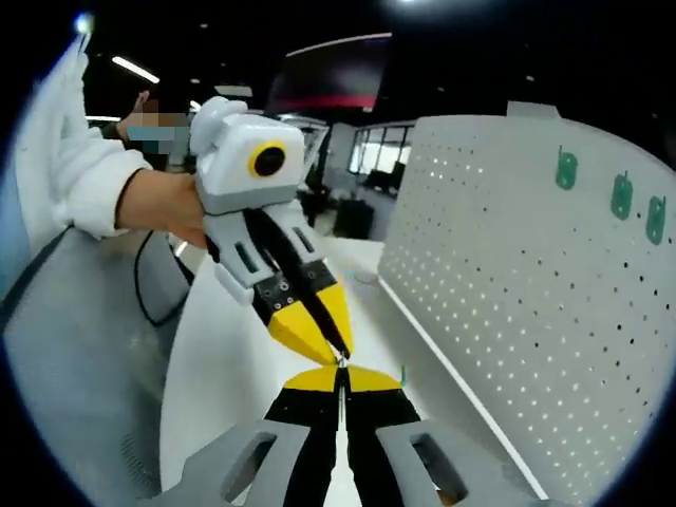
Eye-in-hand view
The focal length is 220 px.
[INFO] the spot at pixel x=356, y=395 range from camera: 8 centimeters
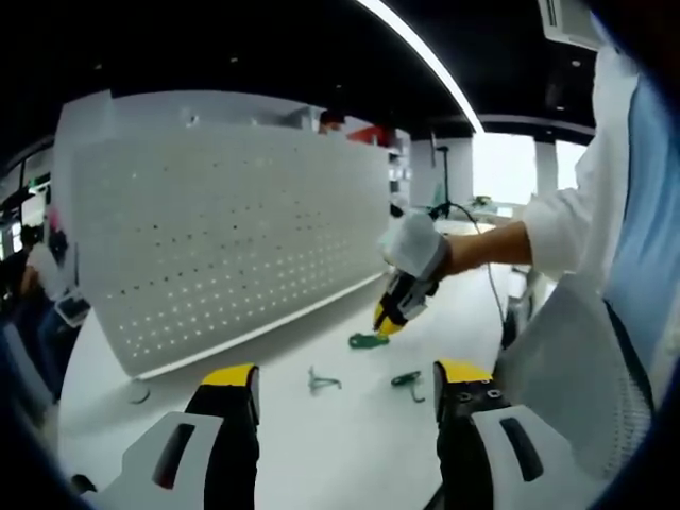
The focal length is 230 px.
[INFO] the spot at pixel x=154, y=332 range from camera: 25 centimeters
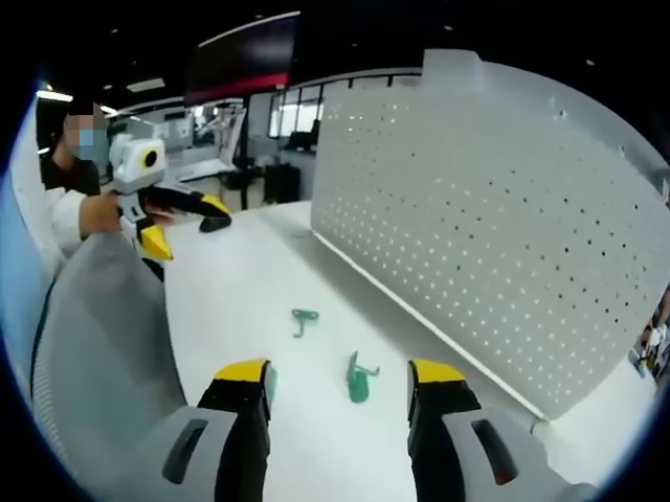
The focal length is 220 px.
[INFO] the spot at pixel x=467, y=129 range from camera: 22 centimeters
